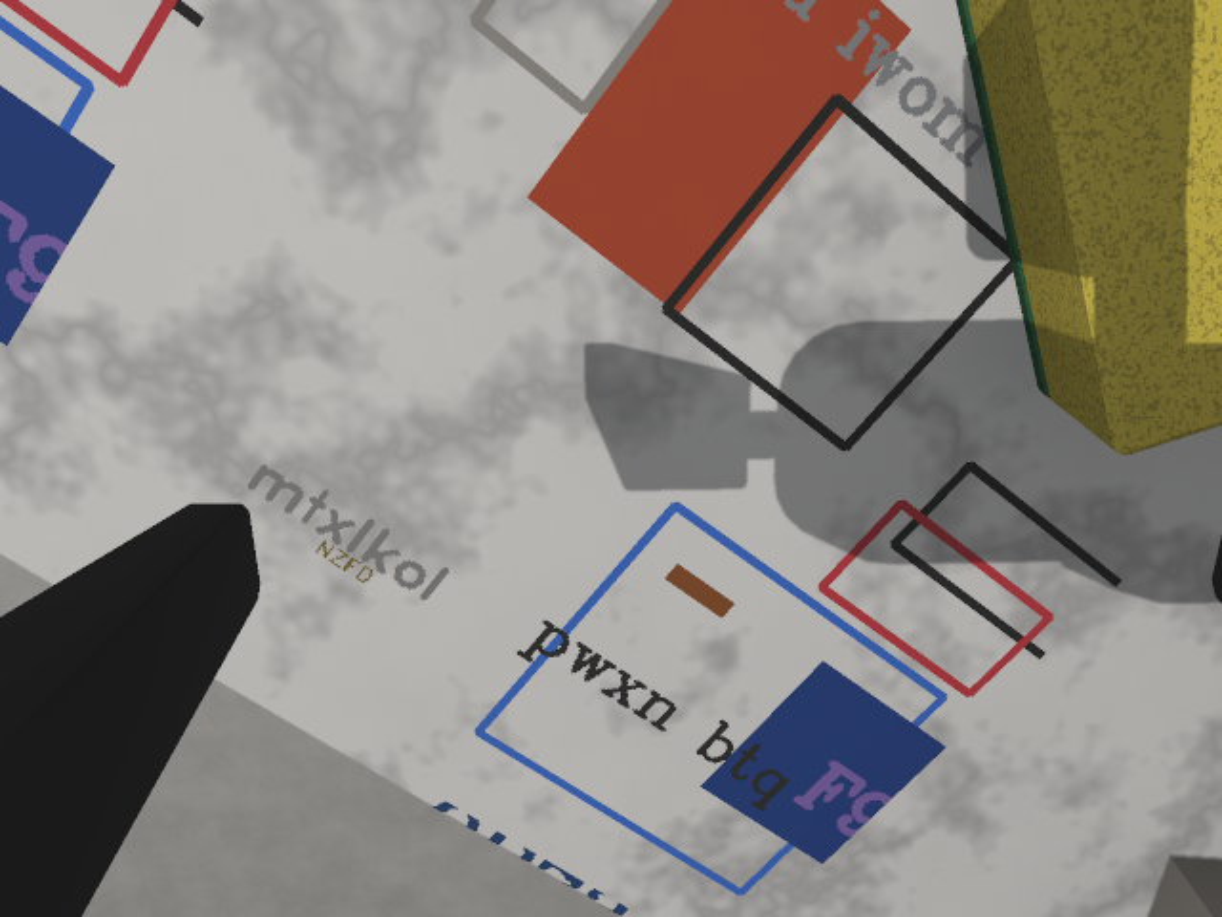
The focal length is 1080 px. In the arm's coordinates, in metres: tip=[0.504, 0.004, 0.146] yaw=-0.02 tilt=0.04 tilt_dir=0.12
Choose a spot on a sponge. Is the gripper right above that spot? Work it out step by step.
Sponge: pixel (1110, 201)
Spot straight below the gripper: (657, 288)
Offset right in the image: about 0.078 m
Offset up in the image: about 0.024 m
Image right, in the arm's axes = (cos(yaw), sin(yaw)) = (cos(-0.02), sin(-0.02)) = (1.000, -0.020)
Image up, in the arm's axes = (-sin(yaw), cos(yaw)) = (0.020, 1.000)
Move = offset right * image right + offset up * image up = 0.078 * (1.000, -0.020) + 0.024 * (0.020, 1.000) = (0.078, 0.022) m
New position = tip + move = (0.504, 0.004) + (0.078, 0.022) = (0.582, 0.026) m
Distance to move = sqrt(0.078^2 + 0.022^2) = 0.081 m
Lined up (within 0.02 m)? 0.081 >= 0.02, so no
